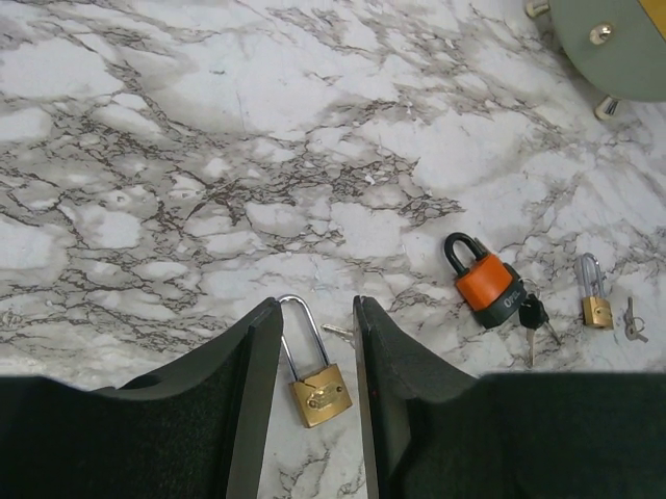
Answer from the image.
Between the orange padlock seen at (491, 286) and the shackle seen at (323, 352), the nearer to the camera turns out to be the shackle.
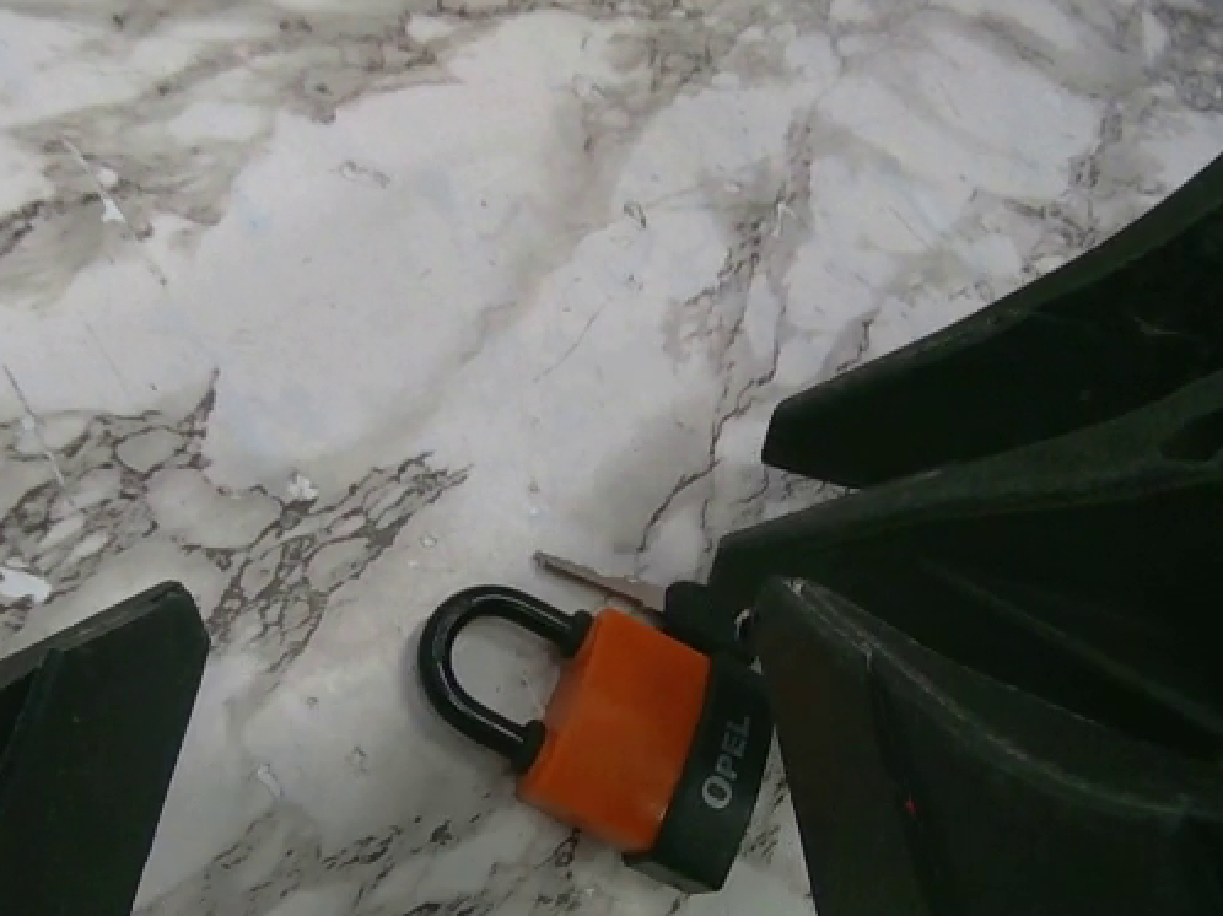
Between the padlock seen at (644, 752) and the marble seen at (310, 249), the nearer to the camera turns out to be the padlock.
